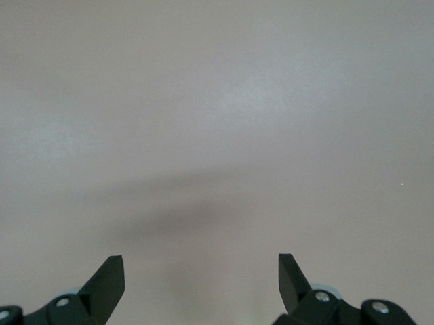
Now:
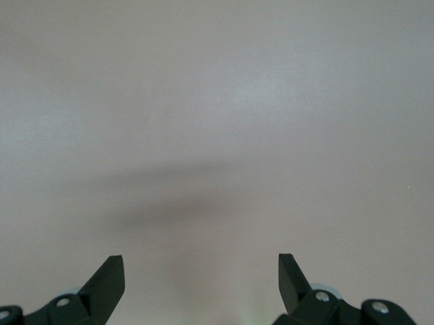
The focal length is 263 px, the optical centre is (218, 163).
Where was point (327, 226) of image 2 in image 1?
[322, 227]
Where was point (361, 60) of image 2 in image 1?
[345, 59]
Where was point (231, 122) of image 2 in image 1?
[220, 127]
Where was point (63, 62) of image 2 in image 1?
[51, 75]
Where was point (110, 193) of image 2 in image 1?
[102, 203]
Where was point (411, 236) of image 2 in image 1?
[407, 234]
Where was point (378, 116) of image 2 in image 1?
[366, 114]
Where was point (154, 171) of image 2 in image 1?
[146, 179]
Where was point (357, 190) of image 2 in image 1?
[350, 189]
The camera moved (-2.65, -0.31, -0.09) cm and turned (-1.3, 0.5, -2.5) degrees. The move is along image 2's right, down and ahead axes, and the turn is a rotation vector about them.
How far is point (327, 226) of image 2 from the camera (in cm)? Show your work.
In image 1: (322, 227)
Lens distortion: small
Corrected for the turn = (322, 227) rotated by (1.3, -0.5, 2.5) degrees = (316, 225)
Shift in x = 316 - 327 = -11 px
Pixels from centre = 316 - 218 = 98 px
Depth = (focal length * move right - pixels from centre * move ahead) / shift = (263 * (-2.65) - 98 * (-0.09)) / (-11) = (-696.95 - (-8.82)) / (-11) = -688.13 / (-11) = 62.6 cm
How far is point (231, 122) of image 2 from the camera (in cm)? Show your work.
In image 1: (220, 127)
Lens distortion: small
Corrected for the turn = (220, 127) rotated by (1.3, -0.5, 2.5) degrees = (219, 121)
Shift in x = 219 - 231 = -12 px
Pixels from centre = 219 - 218 = 1 px
Depth = (focal length * move right - pixels from centre * move ahead) / shift = (263 * (-2.65) - 1 * (-0.09)) / (-12) = (-696.95 - (-0.09)) / (-12) = -696.86 / (-12) = 58.1 cm
